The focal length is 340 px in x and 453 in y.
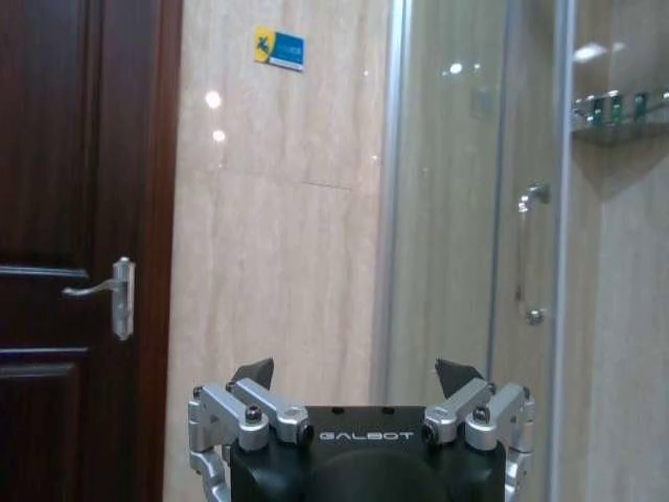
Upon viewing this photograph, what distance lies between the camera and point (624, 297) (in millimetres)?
1108

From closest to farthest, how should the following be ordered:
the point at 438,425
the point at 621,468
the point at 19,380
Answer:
the point at 438,425 → the point at 19,380 → the point at 621,468

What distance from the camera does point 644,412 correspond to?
1038 mm

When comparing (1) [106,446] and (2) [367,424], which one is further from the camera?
(1) [106,446]

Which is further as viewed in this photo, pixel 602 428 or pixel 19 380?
pixel 602 428

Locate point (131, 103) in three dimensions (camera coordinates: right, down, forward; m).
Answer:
(-0.492, -0.268, 0.804)

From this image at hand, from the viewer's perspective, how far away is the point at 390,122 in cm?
90.2

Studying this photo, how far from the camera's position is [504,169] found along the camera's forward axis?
0.551 m

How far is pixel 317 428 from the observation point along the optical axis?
139mm

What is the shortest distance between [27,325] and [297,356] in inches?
23.76

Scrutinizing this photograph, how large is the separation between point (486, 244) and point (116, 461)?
2.984 feet

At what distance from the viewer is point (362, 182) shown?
898 mm

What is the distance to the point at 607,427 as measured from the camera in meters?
1.125

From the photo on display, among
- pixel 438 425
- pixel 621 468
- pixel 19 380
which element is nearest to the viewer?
pixel 438 425

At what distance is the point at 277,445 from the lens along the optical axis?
13.2cm

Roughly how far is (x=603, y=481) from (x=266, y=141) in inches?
52.70

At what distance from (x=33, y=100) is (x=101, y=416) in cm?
55.6

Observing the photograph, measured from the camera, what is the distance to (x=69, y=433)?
2.584 feet

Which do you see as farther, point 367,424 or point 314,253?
point 314,253

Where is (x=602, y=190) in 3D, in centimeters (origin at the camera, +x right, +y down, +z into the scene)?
(91.4, -16.4, 118.1)

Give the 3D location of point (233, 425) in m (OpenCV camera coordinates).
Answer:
(-0.043, 0.052, 0.138)

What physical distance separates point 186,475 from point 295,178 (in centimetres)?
57.9

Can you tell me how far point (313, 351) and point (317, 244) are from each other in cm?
20.4
